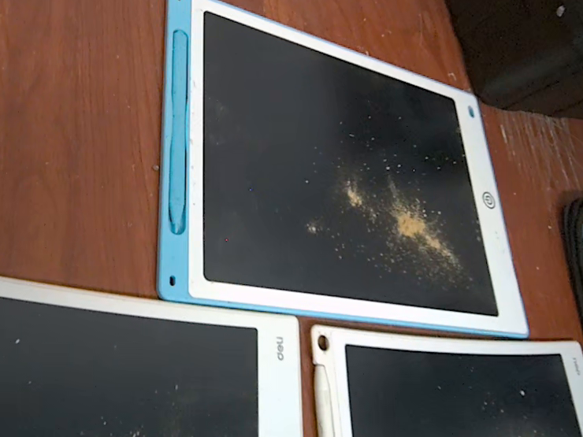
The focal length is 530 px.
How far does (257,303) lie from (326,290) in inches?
1.93

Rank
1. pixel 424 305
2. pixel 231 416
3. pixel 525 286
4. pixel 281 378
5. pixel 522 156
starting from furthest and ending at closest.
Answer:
pixel 522 156 → pixel 525 286 → pixel 424 305 → pixel 281 378 → pixel 231 416

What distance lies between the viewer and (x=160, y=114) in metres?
0.292

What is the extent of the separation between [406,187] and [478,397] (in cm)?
13.2

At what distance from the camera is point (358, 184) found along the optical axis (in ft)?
1.191

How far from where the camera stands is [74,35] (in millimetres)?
274

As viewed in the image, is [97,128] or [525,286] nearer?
[97,128]

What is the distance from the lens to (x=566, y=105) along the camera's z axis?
0.510m

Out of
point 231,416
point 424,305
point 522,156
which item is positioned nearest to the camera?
point 231,416

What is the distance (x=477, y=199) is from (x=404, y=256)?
0.327 ft

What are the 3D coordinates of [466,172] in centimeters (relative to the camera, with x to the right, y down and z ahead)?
(13.0, -3.5, 43.6)

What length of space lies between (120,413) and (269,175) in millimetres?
150

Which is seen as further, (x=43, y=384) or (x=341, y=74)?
(x=341, y=74)

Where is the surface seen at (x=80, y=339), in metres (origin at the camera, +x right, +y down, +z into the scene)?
(-0.096, 0.051, 0.232)

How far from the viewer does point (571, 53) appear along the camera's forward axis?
419 millimetres

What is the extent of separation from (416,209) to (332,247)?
0.086 m

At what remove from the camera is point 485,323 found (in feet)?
1.288

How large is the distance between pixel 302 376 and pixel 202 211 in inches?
3.90

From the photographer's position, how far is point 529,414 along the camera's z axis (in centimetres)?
39.1

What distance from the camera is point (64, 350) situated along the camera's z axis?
0.744 feet

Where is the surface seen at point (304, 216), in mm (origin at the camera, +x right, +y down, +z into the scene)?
(5, -2, 328)

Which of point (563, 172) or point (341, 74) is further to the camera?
point (563, 172)

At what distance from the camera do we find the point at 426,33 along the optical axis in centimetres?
47.0
